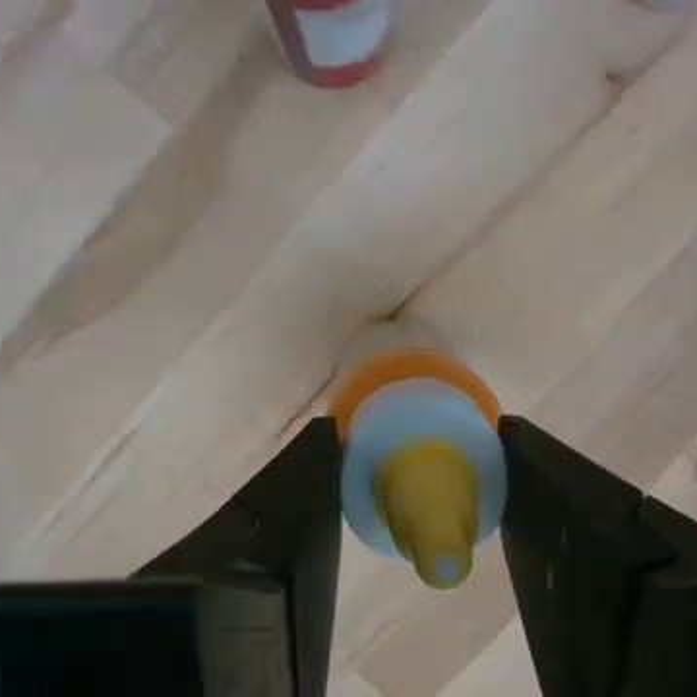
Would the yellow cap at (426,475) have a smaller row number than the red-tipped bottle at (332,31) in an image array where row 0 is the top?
no
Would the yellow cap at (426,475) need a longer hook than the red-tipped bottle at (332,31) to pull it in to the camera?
no
